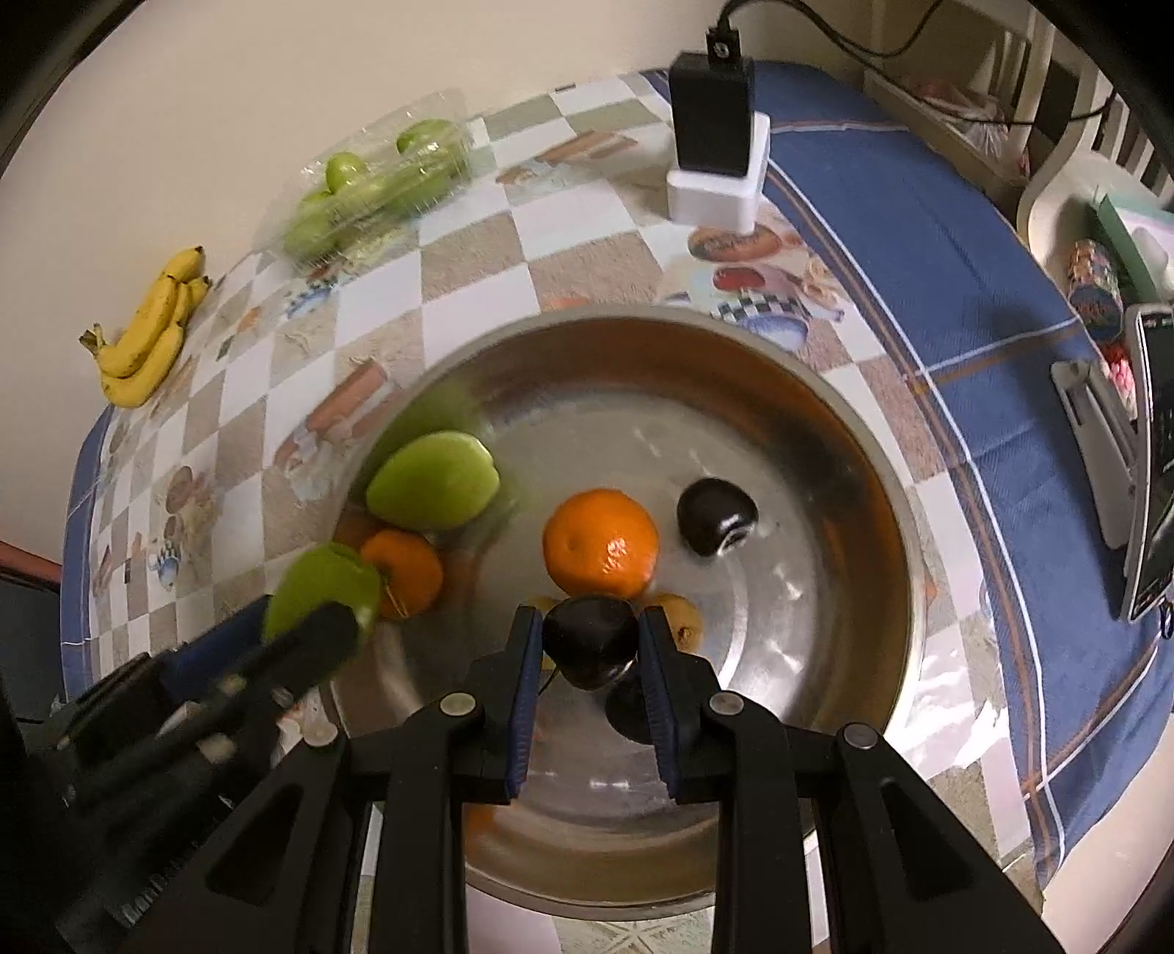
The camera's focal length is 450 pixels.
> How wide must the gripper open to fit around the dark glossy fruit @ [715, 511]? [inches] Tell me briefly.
Side to side, the width of the dark glossy fruit @ [715, 511] is about 1.0 inches.
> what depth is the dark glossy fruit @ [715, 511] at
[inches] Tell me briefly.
Along the camera's viewing axis, the dark glossy fruit @ [715, 511] is 5.8 inches out.
